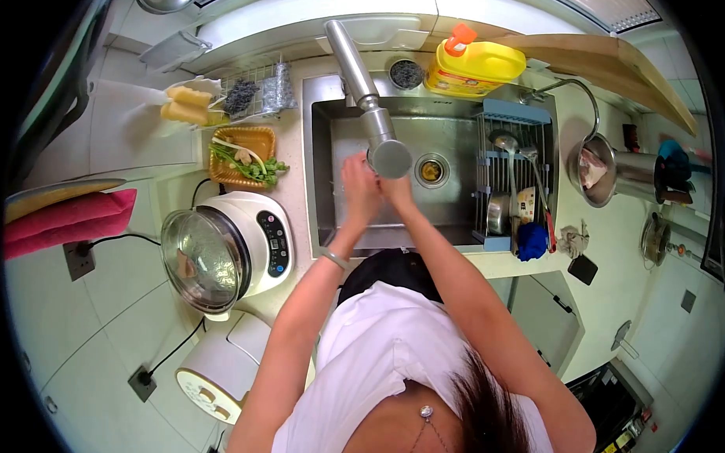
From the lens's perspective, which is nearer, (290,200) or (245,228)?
(245,228)

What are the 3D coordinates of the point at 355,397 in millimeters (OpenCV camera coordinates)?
(-10, 177, 205)

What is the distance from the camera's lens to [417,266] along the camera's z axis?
45.1cm

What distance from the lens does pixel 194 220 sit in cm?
46.7

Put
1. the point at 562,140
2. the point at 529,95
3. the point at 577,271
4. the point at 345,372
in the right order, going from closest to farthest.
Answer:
the point at 345,372, the point at 529,95, the point at 562,140, the point at 577,271

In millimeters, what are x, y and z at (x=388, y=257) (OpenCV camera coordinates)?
(52, 60, 468)

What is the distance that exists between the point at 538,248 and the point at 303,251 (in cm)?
58.6

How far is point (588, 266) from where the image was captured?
53.1cm

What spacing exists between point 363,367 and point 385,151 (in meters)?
0.238

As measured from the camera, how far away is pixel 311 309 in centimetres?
35.2

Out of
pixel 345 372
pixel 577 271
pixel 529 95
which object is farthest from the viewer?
pixel 577 271

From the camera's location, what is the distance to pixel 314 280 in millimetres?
374

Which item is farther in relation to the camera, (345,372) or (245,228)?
(245,228)

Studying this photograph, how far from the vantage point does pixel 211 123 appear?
1.391 ft

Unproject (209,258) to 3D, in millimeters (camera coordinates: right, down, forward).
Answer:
(-362, 71, 484)

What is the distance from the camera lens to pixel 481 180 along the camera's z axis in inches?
22.21

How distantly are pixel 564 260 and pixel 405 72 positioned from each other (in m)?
0.691

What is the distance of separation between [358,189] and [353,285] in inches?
7.34

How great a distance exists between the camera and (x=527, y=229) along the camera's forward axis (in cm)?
47.3

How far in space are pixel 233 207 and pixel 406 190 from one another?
14.95 inches

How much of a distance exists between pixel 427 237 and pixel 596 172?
0.572 metres

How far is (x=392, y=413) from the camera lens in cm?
18.4
